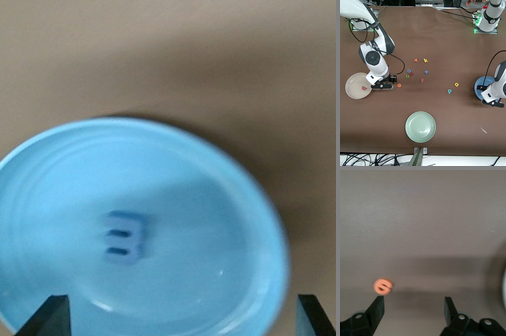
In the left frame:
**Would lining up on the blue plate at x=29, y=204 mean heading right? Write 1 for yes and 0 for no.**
0

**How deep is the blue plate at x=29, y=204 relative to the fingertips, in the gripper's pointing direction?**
8.0 centimeters

